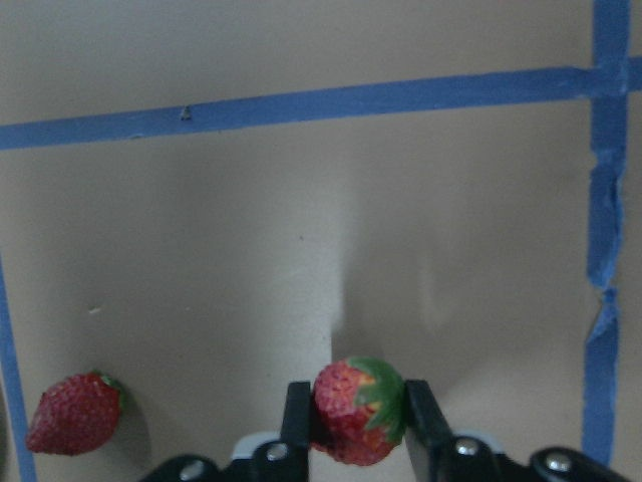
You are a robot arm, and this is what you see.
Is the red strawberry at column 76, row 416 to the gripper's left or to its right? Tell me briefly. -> The answer is left.
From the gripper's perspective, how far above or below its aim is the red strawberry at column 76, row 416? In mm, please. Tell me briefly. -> I'd say 9 mm down.
